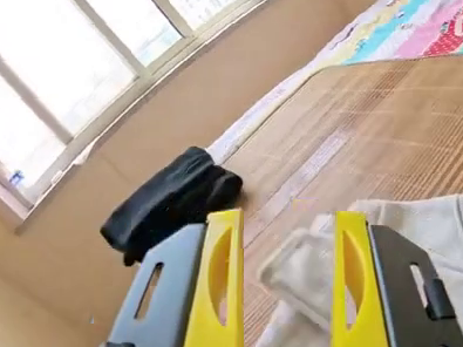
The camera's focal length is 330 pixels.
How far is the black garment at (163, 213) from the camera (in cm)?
80.5
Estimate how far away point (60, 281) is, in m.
1.410
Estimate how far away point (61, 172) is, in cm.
131.8
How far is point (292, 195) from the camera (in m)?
0.652
